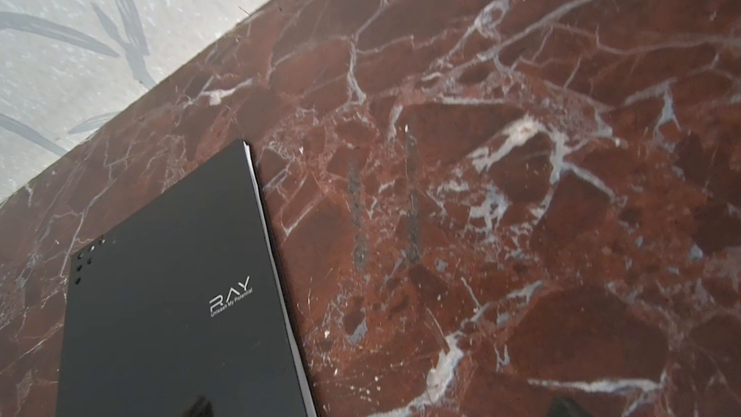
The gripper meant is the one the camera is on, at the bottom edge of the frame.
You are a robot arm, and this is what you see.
Relative to the gripper, the cover at (x=168, y=331) is on the left.
Moving straight along its axis, the tool tip reaches the level of the cover at (x=168, y=331) after 16 centimeters.
